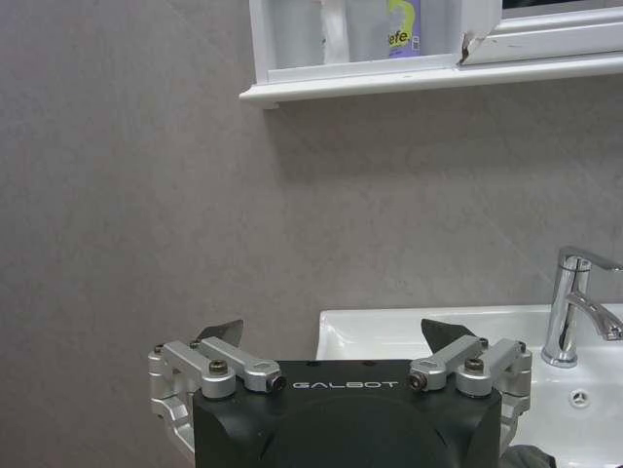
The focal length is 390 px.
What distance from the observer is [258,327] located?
0.752 meters

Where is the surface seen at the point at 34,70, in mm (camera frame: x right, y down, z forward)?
(-497, -299, 677)

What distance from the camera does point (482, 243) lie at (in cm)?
66.4

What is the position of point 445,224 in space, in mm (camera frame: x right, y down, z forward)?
(229, -24, 663)

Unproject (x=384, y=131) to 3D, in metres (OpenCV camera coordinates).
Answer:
(0.119, -0.178, 0.636)

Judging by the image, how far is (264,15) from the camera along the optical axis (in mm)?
538

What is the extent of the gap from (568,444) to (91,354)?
895 millimetres

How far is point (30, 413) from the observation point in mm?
877

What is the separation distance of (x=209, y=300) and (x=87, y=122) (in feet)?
1.300

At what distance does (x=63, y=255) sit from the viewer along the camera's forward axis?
30.00 inches

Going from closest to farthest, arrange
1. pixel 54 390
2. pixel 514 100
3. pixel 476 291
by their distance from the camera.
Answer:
pixel 514 100 → pixel 476 291 → pixel 54 390

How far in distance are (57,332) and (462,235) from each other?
843 mm

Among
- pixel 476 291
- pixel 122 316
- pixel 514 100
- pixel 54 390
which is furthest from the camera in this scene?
pixel 54 390

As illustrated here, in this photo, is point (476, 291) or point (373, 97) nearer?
point (373, 97)

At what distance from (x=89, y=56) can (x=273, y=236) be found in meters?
0.447

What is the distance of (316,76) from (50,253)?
25.02 inches

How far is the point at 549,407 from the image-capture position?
1.908ft

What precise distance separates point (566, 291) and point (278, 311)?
1.581 ft

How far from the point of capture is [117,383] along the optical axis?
82.5 cm

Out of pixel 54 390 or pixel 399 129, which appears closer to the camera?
pixel 399 129

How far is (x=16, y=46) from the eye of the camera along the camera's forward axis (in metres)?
0.671

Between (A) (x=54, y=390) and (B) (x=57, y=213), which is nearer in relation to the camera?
(B) (x=57, y=213)

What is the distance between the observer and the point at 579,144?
0.609m
